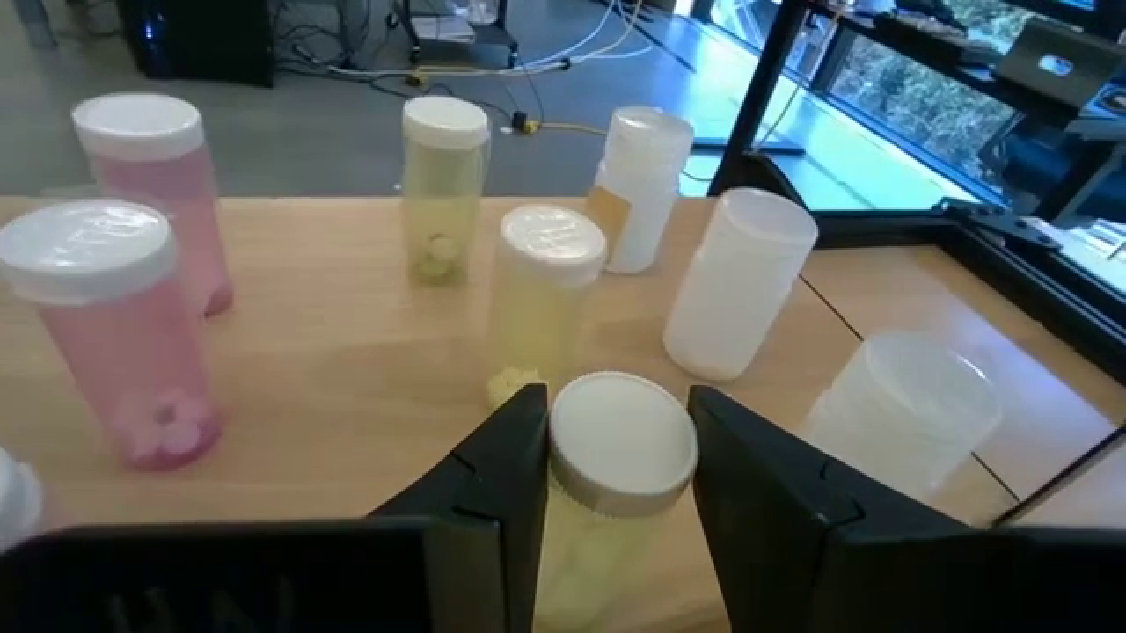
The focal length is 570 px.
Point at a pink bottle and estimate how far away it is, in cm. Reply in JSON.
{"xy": [88, 252], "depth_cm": 10.4}
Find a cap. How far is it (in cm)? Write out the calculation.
Location: (623, 431)
Edges: (551, 443), (695, 443)
Size in the image = 695 - 551 = 144 px
Actual size ≈ 2.5 cm
Depth = focal length × actual size / size in the image = 570 × 2.5 / 144 = 9.9 cm
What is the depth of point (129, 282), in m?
0.107
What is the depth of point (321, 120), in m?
2.235
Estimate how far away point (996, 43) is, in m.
1.562
